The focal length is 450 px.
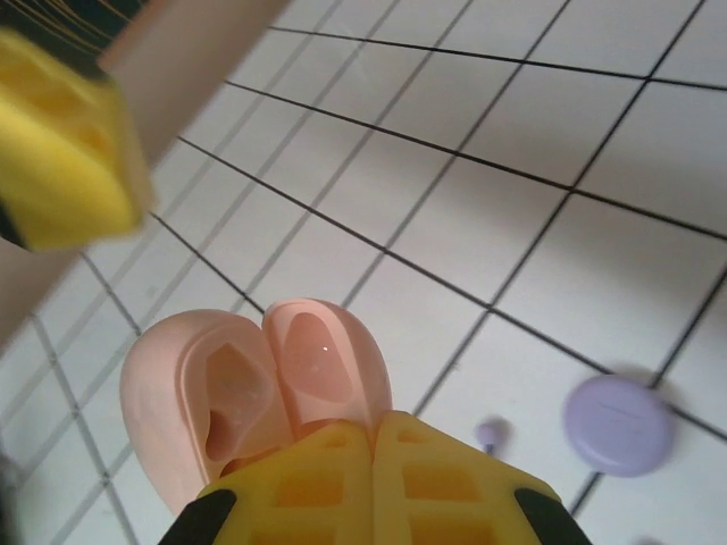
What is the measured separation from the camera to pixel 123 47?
57.8cm

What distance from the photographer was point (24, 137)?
90mm

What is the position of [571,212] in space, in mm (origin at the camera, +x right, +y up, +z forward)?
(139, 43, 298)

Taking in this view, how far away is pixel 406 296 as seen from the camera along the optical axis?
0.33 meters

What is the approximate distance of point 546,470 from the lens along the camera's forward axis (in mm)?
240

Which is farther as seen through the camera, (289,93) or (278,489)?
(289,93)

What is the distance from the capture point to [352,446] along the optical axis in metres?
0.08

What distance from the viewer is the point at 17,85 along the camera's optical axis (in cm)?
9.4

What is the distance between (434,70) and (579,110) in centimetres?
15.1

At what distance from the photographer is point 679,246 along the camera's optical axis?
0.846 feet

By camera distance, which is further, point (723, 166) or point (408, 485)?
point (723, 166)

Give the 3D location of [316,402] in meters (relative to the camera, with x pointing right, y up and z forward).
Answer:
(-0.010, -0.026, 0.094)

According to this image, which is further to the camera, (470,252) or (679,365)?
(470,252)

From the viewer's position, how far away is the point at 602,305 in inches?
10.36

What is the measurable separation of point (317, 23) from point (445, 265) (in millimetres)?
416

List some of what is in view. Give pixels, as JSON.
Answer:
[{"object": "pale pink clamshell charging case", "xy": [256, 380]}]

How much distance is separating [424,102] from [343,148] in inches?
3.41

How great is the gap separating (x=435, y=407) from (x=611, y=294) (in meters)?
0.13
